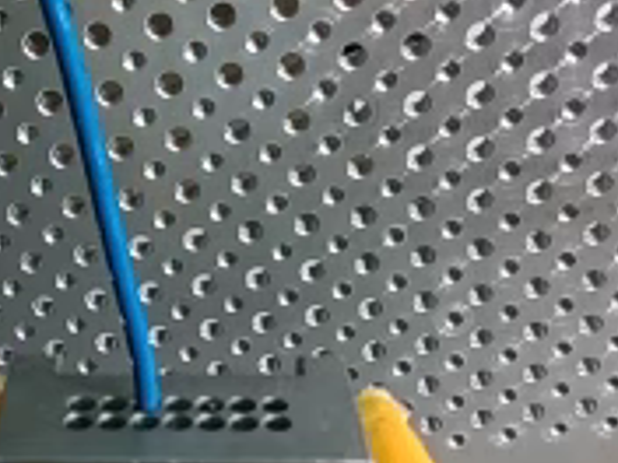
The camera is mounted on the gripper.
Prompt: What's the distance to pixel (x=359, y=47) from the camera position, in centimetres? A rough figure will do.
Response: The depth is 35 centimetres.

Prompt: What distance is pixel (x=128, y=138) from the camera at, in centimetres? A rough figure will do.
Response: The depth is 36 centimetres.

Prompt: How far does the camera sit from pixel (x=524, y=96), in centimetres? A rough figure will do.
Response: 36 centimetres from the camera.

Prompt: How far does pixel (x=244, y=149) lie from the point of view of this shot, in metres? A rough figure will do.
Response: Somewhere near 0.36 metres.

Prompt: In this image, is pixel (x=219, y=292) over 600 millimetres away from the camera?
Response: no

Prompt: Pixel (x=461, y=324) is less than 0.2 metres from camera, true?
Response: no

